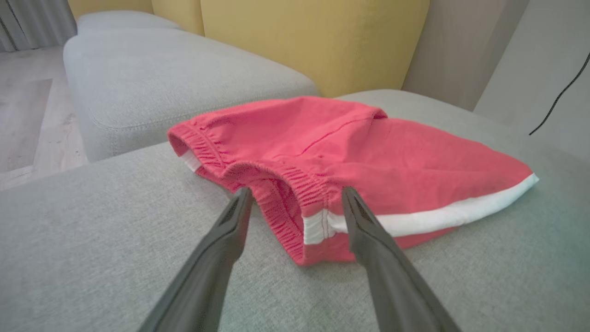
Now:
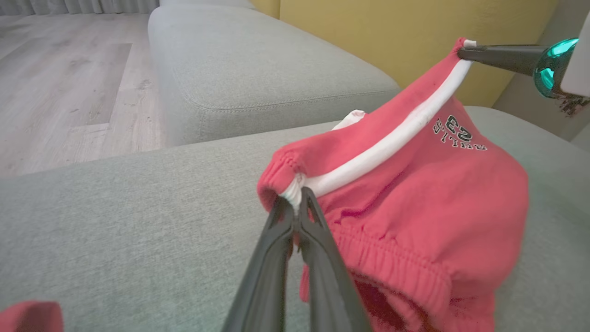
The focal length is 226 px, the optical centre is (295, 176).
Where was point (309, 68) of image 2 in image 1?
[222, 77]
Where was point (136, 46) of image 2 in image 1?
[57, 81]
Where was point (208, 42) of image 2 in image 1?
[119, 65]
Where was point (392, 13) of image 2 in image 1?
[296, 18]
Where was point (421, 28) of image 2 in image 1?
[321, 28]
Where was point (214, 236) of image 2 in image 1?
[86, 233]
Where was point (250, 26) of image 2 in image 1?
[166, 44]
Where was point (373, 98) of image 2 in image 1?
[288, 96]
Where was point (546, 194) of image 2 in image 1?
hidden
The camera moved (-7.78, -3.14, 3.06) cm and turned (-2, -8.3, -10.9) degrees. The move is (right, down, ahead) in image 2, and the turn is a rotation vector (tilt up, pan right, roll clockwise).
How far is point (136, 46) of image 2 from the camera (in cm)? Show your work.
Same point in image 1: (57, 81)
Lens distortion: too large to triangulate
Depth by eye ~ 155.4 cm
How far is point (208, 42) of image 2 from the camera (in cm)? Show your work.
Same point in image 1: (119, 65)
Lens distortion: too large to triangulate
Depth by eye ~ 55.5 cm
